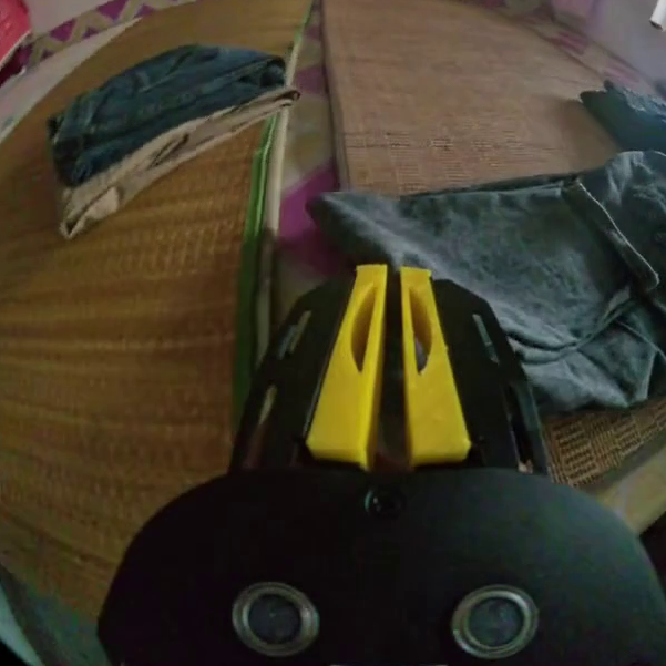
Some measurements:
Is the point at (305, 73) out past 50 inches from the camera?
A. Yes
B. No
B.
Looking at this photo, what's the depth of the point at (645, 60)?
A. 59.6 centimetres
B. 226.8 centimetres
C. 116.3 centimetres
A.
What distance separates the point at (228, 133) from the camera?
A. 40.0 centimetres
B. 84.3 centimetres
A.
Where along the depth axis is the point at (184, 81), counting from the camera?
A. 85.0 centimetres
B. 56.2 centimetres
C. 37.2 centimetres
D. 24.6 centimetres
C.
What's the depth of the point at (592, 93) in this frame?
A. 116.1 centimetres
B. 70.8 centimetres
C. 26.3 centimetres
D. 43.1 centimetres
D.
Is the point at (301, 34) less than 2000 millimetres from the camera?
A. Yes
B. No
A.
